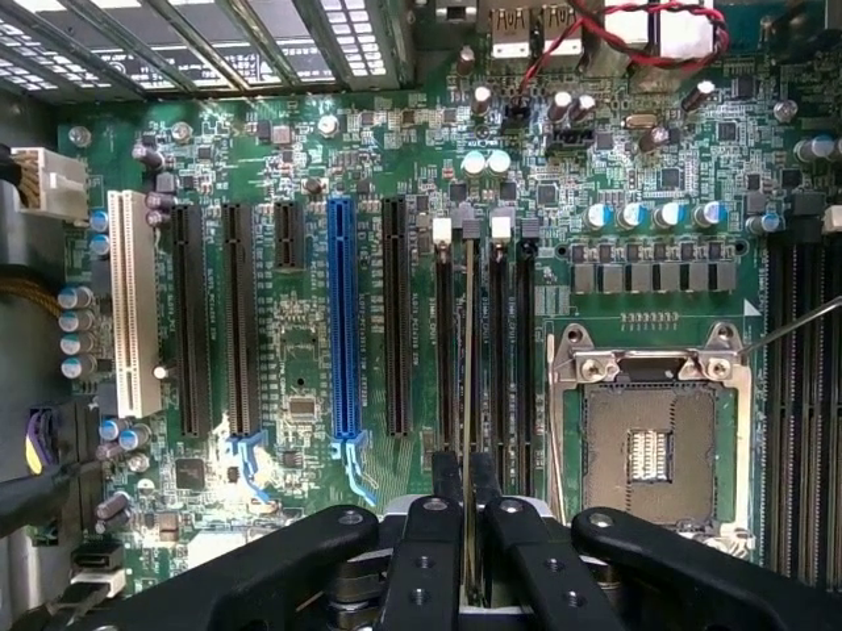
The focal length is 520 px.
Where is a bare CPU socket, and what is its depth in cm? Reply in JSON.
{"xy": [651, 447], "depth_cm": 19.6}
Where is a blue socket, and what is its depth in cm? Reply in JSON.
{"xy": [342, 316], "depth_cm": 19.3}
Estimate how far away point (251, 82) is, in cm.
19.6
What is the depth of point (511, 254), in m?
0.193
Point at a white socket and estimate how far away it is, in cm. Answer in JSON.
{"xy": [132, 301], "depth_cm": 18.9}
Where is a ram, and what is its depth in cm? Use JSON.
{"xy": [469, 367], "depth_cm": 19.5}
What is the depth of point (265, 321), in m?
0.202
